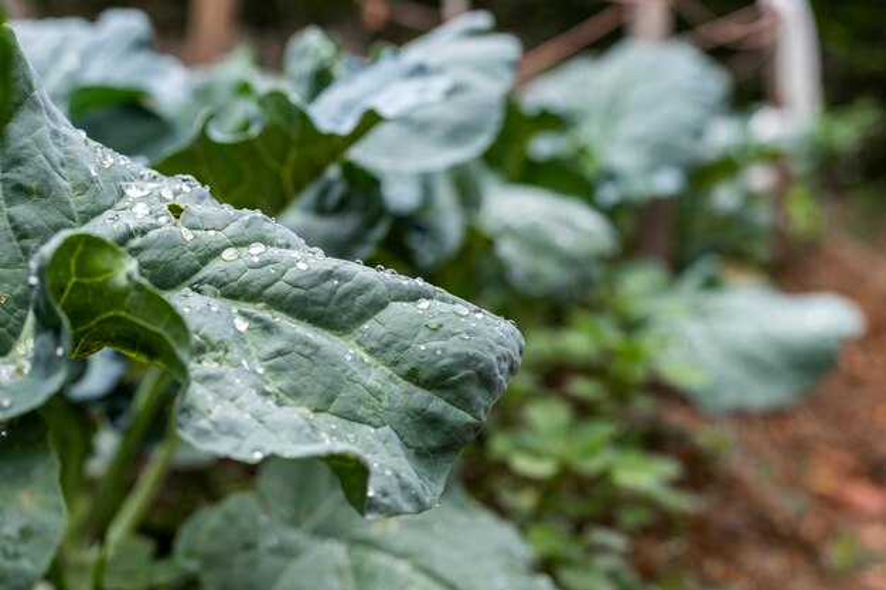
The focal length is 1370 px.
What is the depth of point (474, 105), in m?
0.72
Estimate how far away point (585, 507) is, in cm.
83.7
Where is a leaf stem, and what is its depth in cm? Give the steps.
Location: (126, 450)
Edges: (91, 534), (162, 369)
Apparent size = √((162 - 91)² + (534 - 369)²) = 180 px
Physical size ≈ 9.0 cm
Depth = focal length × physical size / apparent size = 1370 × 9.0 / 180 = 68.5 cm
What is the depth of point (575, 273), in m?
0.87
